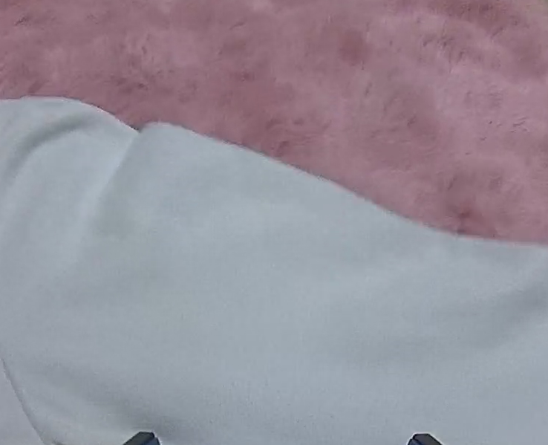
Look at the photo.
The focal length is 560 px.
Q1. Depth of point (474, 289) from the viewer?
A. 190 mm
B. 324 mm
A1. A

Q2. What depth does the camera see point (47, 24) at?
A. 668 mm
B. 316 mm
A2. B

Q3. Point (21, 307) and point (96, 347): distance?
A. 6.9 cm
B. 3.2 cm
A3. B

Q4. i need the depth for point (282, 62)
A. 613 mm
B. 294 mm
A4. B

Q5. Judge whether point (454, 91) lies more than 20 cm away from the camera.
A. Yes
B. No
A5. A

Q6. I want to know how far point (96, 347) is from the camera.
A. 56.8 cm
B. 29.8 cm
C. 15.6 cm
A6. C

